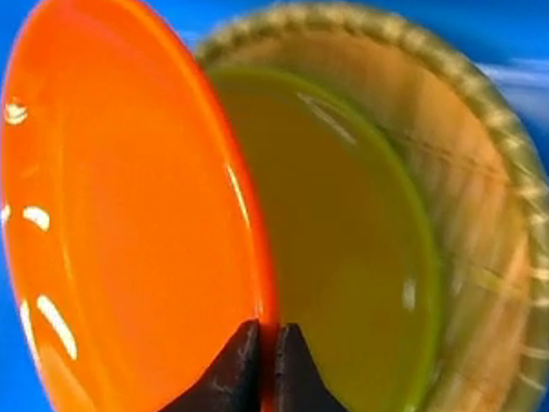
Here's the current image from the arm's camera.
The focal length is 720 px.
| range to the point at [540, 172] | 188 millimeters |
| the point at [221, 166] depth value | 145 millimeters |
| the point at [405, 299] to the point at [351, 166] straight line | 42 millimeters |
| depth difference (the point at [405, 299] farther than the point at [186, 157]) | 31 millimeters |
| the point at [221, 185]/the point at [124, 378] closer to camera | the point at [221, 185] |
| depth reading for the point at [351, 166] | 212 millimeters |
